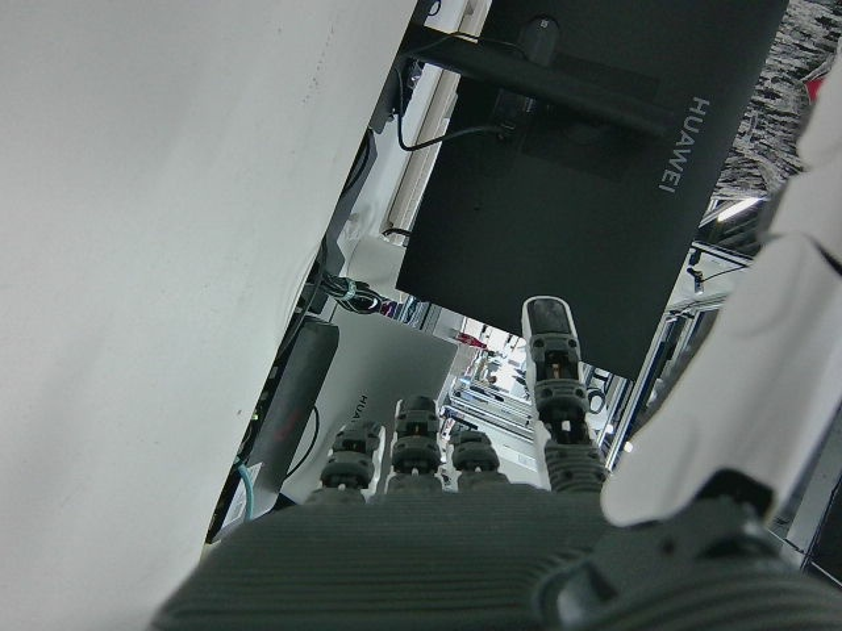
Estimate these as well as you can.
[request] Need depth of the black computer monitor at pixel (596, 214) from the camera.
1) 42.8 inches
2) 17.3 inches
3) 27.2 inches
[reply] 3
